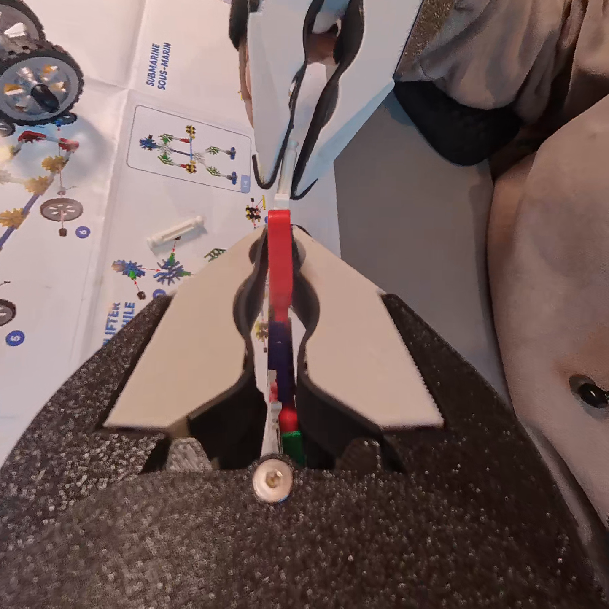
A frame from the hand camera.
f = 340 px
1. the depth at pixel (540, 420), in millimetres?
Around 257 millimetres.
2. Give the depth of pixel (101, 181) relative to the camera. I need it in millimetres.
Around 170 millimetres.
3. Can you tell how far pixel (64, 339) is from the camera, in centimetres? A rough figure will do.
Around 15 centimetres.
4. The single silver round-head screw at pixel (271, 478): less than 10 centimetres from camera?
Yes.
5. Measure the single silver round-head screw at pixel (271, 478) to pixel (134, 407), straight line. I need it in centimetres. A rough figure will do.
Around 3 centimetres.
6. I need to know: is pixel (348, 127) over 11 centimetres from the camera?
Yes.
